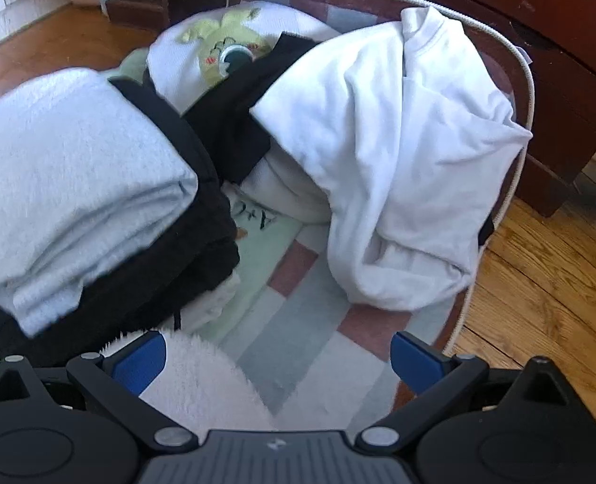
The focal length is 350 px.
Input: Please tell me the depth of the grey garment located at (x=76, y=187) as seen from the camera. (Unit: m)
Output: About 0.210 m
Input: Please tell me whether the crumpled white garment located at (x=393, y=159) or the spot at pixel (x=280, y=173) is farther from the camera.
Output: The spot at pixel (x=280, y=173)
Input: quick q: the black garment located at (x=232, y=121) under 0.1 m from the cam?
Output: Nope
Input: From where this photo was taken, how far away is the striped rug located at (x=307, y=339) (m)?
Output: About 0.362 m
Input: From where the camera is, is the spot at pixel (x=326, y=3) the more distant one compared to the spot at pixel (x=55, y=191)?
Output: Yep
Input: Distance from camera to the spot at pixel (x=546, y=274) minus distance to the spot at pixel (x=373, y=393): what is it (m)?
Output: About 0.119 m
